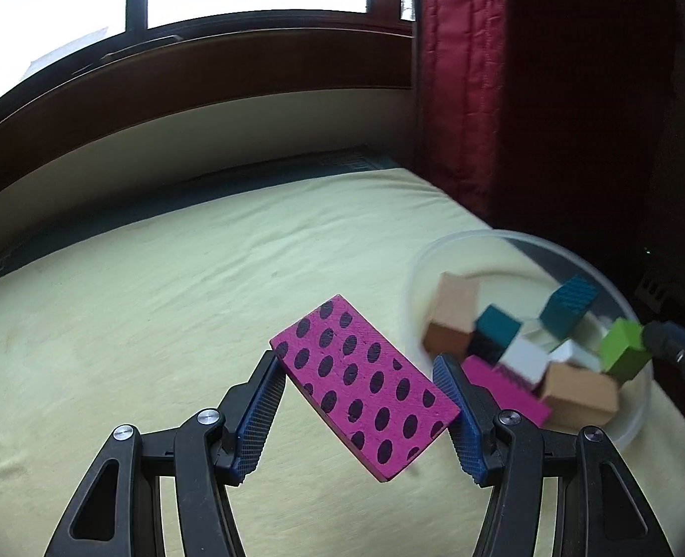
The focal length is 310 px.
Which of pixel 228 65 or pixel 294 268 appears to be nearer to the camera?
pixel 294 268

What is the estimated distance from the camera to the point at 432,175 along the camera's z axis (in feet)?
1.585

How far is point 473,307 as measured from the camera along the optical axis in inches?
7.68

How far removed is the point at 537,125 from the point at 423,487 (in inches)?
17.64

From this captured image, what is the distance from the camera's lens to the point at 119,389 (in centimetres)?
17.3

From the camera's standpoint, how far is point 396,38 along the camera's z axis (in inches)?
16.42

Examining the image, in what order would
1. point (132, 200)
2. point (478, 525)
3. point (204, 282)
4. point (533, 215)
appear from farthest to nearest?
point (533, 215) > point (132, 200) > point (204, 282) > point (478, 525)

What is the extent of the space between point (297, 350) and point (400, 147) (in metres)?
0.577

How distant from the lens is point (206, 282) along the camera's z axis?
0.259 metres

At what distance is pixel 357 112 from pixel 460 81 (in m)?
0.204

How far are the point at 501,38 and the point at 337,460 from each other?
46.0cm

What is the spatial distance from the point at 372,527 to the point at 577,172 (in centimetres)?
59.8

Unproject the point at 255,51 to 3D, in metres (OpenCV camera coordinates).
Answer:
(-0.137, -0.340, 0.354)

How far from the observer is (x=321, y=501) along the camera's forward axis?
0.437 feet

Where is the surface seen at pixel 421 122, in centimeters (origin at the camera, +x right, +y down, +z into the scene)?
(13.0, -26.1, 45.3)

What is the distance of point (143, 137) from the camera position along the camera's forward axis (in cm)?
35.8

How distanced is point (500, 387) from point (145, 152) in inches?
20.49

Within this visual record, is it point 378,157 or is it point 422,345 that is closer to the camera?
point 422,345

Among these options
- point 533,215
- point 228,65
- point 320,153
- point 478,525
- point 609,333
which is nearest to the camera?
point 478,525

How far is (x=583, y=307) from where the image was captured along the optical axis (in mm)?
192

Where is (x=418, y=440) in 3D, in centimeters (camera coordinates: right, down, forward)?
(2.0, 4.4, 7.3)

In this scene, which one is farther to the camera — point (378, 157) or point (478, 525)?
point (378, 157)

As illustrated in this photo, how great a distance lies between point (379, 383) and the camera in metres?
0.083
